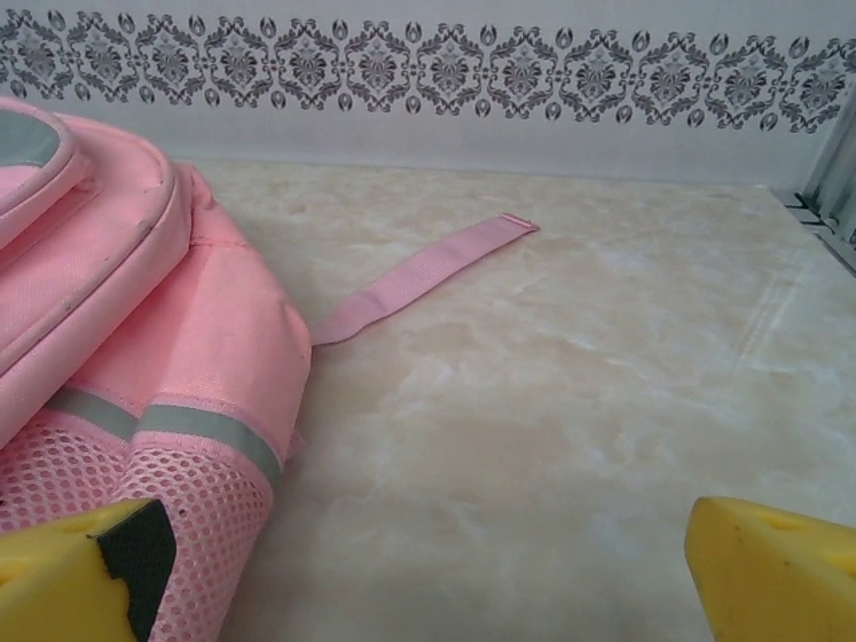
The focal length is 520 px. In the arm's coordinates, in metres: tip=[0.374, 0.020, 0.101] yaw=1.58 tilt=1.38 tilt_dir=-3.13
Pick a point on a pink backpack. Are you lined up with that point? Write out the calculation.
Pink backpack: at (201, 335)
Where the gripper would land if lowered straight down: below the picture
Gap right in the picture ≈ -0.079 m
Gap up in the picture ≈ 0.086 m
Picture right, in the arm's axes = (cos(yaw), sin(yaw)) = (cos(1.58), sin(1.58)) = (-0.009, 1.000)
Picture up, in the arm's axes = (-sin(yaw), cos(yaw)) = (-1.000, -0.009)
Move = gap right · picture right + gap up · picture up = -0.079 · (-0.009, 1.000) + 0.086 · (-1.000, -0.009) = (-0.085, -0.080) m
Target = tip + move = (0.374, 0.020) + (-0.085, -0.080) = (0.289, -0.060) m
Length of the move = √((-0.085)² + (-0.080)²) = 0.117 m
Lined up (within 0.02 m)? 0.117 ≥ 0.02, so no
